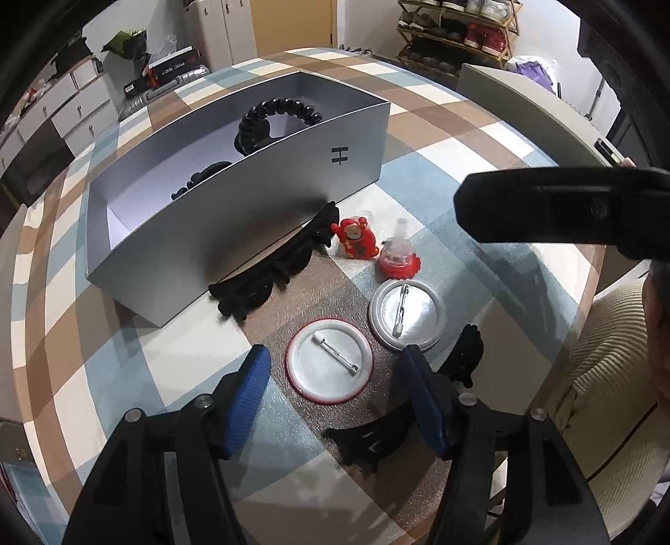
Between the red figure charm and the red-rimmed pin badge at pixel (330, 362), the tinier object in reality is the red figure charm.
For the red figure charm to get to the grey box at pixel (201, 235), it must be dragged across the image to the left.
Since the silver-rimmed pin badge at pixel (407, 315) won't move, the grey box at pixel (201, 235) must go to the right in the image to meet it.
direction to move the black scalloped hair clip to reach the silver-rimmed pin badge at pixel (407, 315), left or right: right
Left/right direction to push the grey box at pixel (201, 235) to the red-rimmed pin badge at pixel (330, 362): right.
